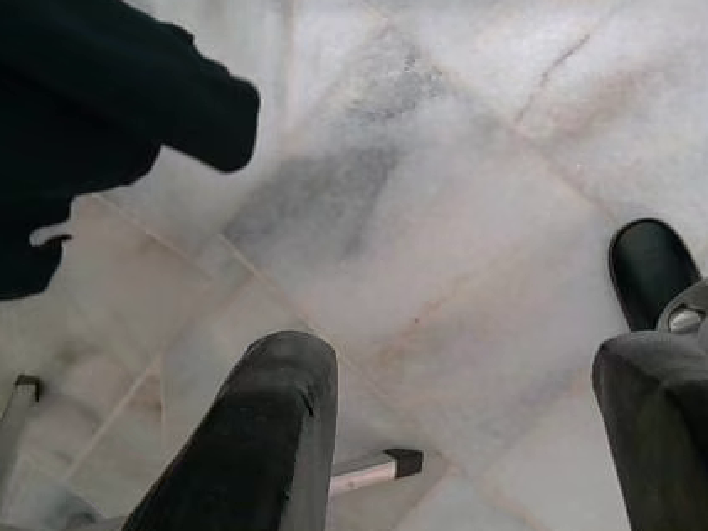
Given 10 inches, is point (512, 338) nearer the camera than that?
no
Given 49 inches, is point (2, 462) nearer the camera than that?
yes
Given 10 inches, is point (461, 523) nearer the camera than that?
no
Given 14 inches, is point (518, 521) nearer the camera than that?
no
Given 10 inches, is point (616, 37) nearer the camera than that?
no
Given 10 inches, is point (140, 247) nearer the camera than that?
no
